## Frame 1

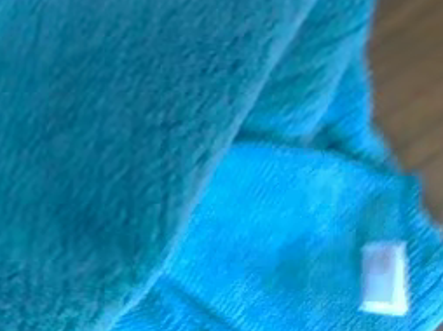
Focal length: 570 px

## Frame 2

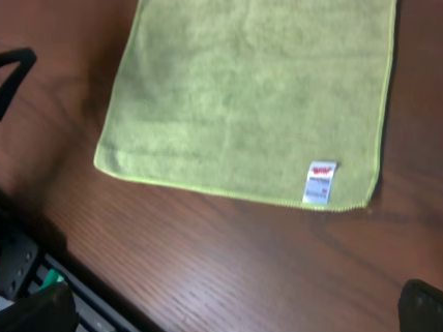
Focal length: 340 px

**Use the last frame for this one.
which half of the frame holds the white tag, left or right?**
Right.

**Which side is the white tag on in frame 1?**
Right.

